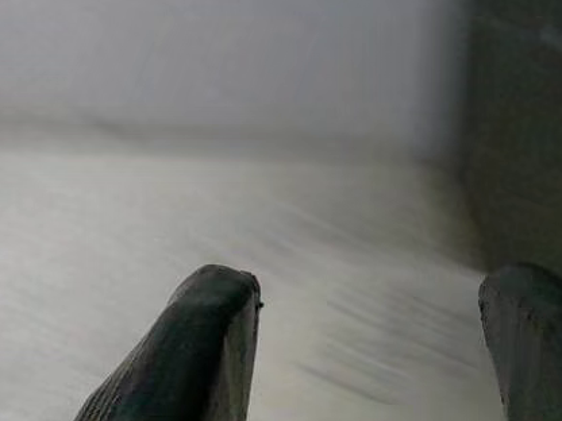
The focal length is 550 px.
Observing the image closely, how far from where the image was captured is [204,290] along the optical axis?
83 mm

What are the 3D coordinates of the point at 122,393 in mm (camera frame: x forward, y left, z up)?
(64, 18, -21)

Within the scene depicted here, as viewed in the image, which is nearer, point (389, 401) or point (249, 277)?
point (249, 277)

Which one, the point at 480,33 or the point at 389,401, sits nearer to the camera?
the point at 389,401

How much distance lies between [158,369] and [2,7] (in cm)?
94.3

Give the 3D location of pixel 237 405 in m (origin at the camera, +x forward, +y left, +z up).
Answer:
(0.082, 0.007, -0.030)

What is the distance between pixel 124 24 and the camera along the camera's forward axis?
85.3 cm

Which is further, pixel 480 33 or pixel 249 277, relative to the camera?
pixel 480 33

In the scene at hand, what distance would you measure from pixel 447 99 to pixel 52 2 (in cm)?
60.5

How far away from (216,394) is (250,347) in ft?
0.08

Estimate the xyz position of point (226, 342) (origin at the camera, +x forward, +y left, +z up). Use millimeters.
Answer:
(72, 7, -18)

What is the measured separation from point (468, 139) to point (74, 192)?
605 millimetres

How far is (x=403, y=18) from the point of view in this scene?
2.657 feet

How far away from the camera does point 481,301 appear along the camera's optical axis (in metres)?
0.10

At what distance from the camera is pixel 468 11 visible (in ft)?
2.60

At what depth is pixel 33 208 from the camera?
2.749ft

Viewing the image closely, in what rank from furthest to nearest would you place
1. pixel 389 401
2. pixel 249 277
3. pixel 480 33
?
pixel 480 33, pixel 389 401, pixel 249 277

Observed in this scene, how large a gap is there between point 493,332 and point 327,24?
786 mm

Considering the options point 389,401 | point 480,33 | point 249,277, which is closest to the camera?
point 249,277

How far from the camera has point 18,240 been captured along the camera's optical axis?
2.630 feet

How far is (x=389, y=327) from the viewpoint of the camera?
452mm

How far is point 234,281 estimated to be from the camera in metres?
0.09
